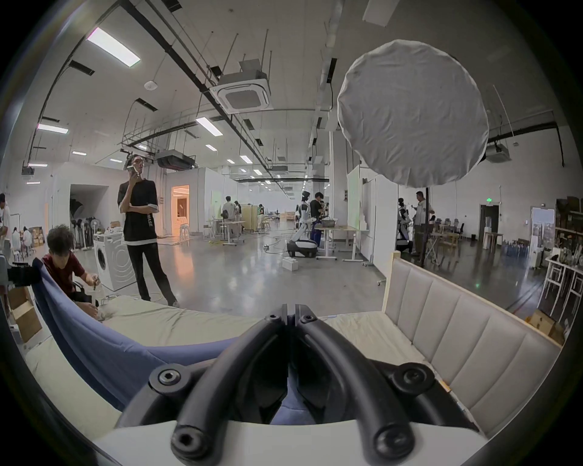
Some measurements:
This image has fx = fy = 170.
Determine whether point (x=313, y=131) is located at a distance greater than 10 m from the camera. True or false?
False.
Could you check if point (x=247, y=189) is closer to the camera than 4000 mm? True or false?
False.
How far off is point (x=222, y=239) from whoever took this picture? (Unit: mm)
5854 mm.
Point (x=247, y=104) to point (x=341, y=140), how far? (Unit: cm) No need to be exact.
391 cm.
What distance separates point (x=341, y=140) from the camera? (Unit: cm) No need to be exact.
547 cm.
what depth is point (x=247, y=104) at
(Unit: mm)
2723 mm.
